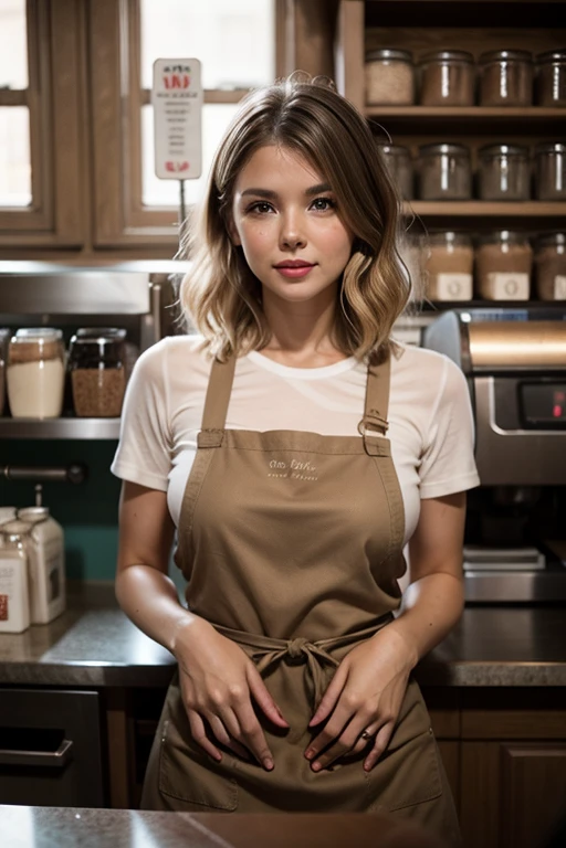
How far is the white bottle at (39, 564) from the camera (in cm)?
176.4
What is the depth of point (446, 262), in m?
1.958
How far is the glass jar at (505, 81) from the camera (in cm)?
193.8
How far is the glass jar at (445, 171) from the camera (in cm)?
196.1
